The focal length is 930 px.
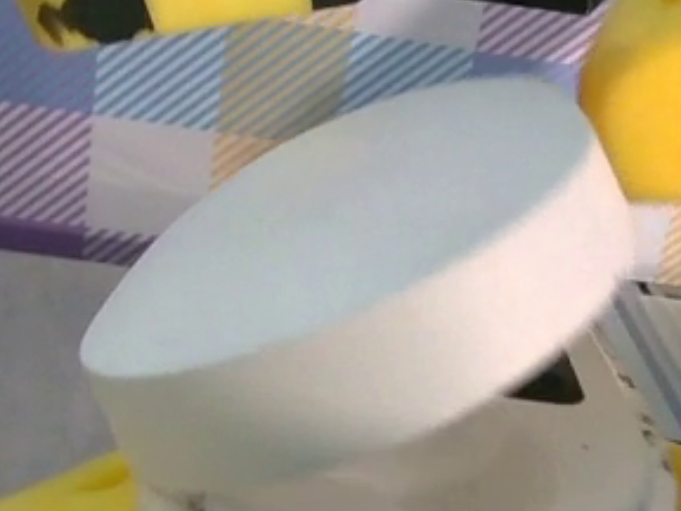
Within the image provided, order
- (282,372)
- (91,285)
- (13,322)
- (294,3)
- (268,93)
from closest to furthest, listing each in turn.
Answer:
(282,372), (294,3), (13,322), (91,285), (268,93)

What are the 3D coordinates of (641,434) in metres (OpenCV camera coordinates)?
(0.023, 0.013, 0.070)

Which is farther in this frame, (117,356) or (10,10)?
(10,10)

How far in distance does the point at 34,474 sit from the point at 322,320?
42.2 cm

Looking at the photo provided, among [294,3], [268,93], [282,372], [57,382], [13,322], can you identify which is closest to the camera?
[282,372]

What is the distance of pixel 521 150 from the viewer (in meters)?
0.070

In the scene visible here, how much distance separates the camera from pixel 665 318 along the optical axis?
67.5 cm

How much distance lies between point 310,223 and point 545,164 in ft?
0.059

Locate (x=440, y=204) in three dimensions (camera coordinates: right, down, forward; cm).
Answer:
(0.7, -0.4, 6.5)

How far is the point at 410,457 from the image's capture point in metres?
0.067

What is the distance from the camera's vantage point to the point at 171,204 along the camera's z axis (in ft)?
2.298

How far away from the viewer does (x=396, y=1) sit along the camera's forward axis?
25.00 inches

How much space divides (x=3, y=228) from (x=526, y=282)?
0.699 meters

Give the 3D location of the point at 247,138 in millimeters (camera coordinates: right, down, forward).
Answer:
(-68, -86, 678)

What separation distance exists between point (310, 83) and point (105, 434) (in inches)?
11.57

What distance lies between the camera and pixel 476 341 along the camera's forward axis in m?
0.059

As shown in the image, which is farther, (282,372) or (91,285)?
(91,285)

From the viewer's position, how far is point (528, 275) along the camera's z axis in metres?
0.061

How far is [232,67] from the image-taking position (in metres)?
0.655

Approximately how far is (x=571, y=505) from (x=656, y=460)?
1.0 cm

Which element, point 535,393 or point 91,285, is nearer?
point 535,393

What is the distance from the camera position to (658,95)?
0.246ft

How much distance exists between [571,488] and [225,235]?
1.30 inches
